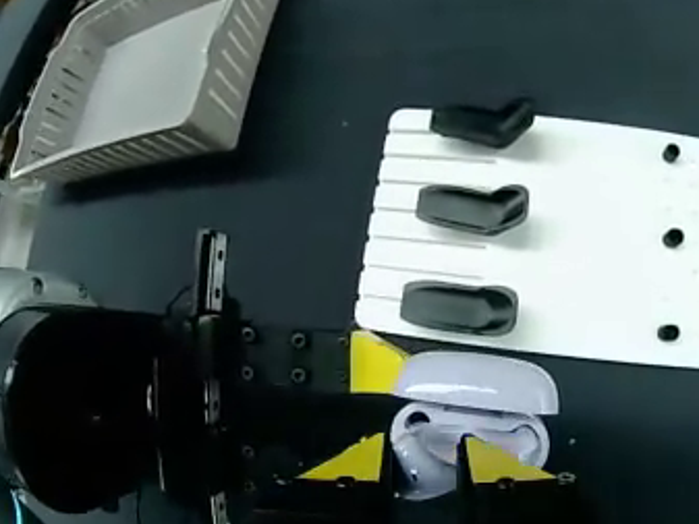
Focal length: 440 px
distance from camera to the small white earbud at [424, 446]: 11 cm
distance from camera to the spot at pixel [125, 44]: 51 cm
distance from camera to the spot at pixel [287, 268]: 33 cm
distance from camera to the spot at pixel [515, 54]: 30 cm
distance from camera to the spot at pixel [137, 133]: 32 cm
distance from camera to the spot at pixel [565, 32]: 28 cm
